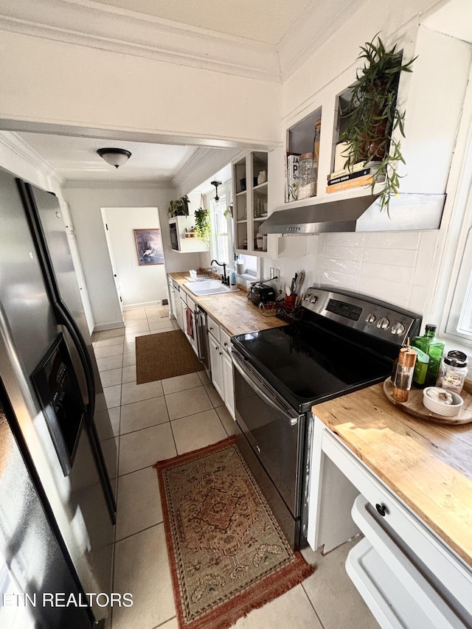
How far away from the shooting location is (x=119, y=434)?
7.20 ft

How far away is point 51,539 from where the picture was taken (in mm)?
862

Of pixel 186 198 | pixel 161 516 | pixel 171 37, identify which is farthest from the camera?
pixel 186 198

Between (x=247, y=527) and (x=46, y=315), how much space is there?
1536 mm

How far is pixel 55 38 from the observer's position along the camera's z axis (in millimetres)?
1056

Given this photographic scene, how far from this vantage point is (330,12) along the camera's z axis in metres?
1.08

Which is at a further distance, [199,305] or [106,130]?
[199,305]

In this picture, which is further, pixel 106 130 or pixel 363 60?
pixel 106 130

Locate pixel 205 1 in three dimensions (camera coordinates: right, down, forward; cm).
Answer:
(-13, -129, 106)

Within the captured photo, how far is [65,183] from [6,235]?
409cm

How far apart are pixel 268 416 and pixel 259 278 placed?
1649 millimetres

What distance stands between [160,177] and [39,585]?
4485 mm

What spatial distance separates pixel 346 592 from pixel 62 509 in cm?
132

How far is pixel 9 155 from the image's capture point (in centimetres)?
228

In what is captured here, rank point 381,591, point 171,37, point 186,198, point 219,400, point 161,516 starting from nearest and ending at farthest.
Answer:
point 381,591 < point 171,37 < point 161,516 < point 219,400 < point 186,198

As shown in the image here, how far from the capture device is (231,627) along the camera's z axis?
1.10 meters

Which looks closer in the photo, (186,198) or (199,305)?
(199,305)

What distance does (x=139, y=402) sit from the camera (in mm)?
2609

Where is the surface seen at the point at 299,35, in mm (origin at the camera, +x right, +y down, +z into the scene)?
(305, -1349, 1238)

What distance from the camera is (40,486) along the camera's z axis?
0.80 metres

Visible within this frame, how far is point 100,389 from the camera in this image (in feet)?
5.40

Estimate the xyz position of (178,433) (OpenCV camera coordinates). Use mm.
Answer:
(-485, 1014, 2172)

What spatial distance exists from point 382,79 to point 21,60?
1418 mm
